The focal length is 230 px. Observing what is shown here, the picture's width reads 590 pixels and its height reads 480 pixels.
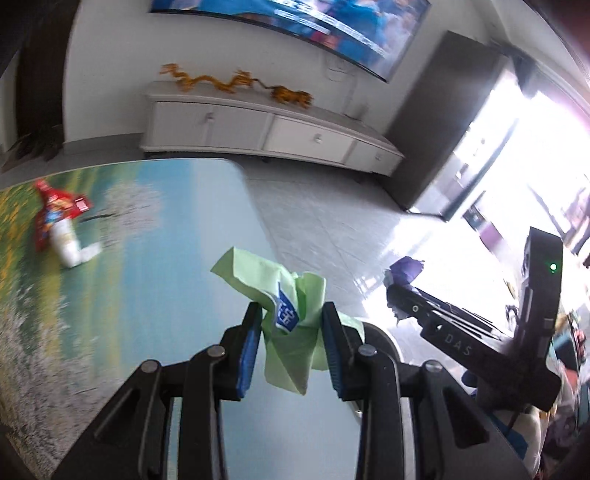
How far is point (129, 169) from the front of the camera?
282 millimetres

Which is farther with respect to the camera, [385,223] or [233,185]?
[385,223]

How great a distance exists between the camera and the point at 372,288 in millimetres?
1014

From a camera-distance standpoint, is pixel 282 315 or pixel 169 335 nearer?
pixel 282 315

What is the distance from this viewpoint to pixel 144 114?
906 mm

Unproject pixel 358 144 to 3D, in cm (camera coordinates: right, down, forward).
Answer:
(44.6, -69.8, 136.6)

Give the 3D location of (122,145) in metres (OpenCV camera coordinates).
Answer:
(-1.002, -0.608, 0.961)

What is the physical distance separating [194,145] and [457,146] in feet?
5.726

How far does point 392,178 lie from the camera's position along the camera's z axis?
70.05 inches

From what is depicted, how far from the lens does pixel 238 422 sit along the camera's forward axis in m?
0.150

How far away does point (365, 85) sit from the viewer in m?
1.287

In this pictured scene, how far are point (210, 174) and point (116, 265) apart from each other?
212 mm

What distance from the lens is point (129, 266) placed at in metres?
0.200

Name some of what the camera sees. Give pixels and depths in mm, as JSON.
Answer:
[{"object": "crumpled light-green paper wrapper", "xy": [291, 343], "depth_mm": 110}]

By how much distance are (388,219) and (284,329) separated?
1.612m

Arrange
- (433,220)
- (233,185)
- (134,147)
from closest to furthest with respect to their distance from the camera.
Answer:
(233,185) → (134,147) → (433,220)

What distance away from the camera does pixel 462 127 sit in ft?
3.706

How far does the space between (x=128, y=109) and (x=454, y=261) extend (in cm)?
264.6
